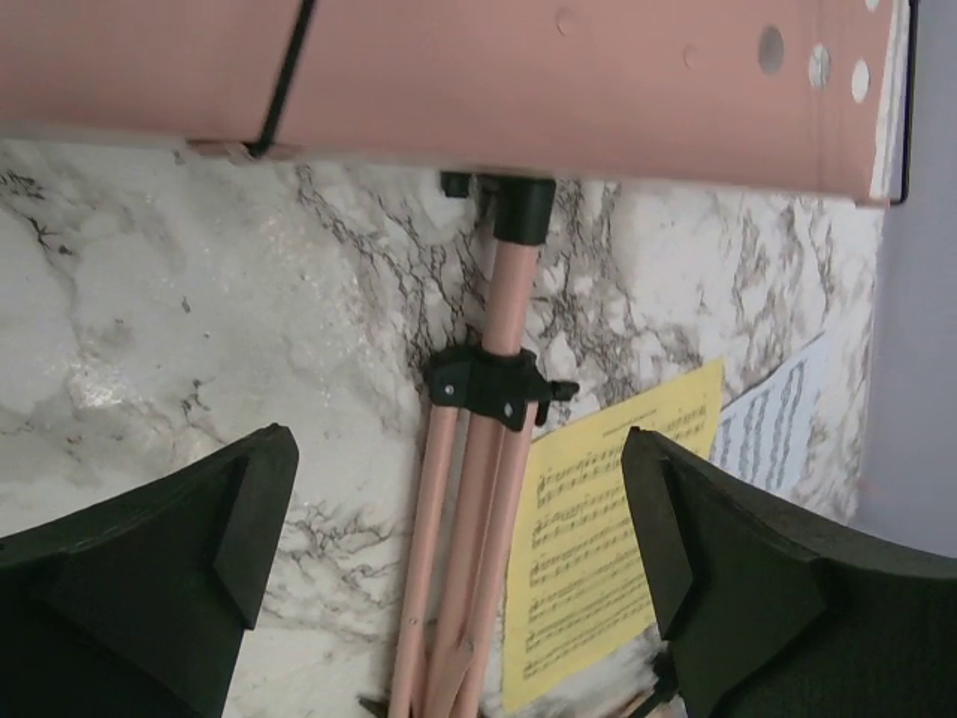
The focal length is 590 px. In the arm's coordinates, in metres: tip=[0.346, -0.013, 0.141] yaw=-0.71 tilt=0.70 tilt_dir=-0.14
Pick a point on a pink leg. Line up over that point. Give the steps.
Pink leg: pixel (407, 679)
Going straight down, the gripper lands at: (288, 289)
Error right in the picture: about 0.025 m
Error up in the picture: about -0.267 m
Picture right, in the arm's axes = (cos(yaw), sin(yaw)) = (cos(-0.71), sin(-0.71)) = (0.758, -0.652)
Picture up, in the arm's axes = (-sin(yaw), cos(yaw)) = (0.652, 0.758)
Move = error right * picture right + error up * picture up = 0.025 * (0.758, -0.652) + (-0.267) * (0.652, 0.758) = (-0.155, -0.219) m
New position = tip + move = (0.346, -0.013) + (-0.155, -0.219) = (0.191, -0.232) m
Length of the move = sqrt((-0.155)^2 + (-0.219)^2) = 0.268 m
Lined up before the move (within 0.02 m)? 0.268 >= 0.02, so no
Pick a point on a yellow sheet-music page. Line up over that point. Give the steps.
Yellow sheet-music page: pixel (576, 587)
Going straight down, the gripper lands at: (288, 289)
Error right in the picture: about 0.186 m
Error up in the picture: about -0.302 m
Picture right, in the arm's axes = (cos(yaw), sin(yaw)) = (cos(-0.71), sin(-0.71)) = (0.758, -0.652)
Picture up, in the arm's axes = (-sin(yaw), cos(yaw)) = (0.652, 0.758)
Move = error right * picture right + error up * picture up = 0.186 * (0.758, -0.652) + (-0.302) * (0.652, 0.758) = (-0.056, -0.350) m
New position = tip + move = (0.346, -0.013) + (-0.056, -0.350) = (0.290, -0.363) m
Length of the move = sqrt((-0.056)^2 + (-0.350)^2) = 0.354 m
Lined up before the move (within 0.02 m)? 0.354 >= 0.02, so no
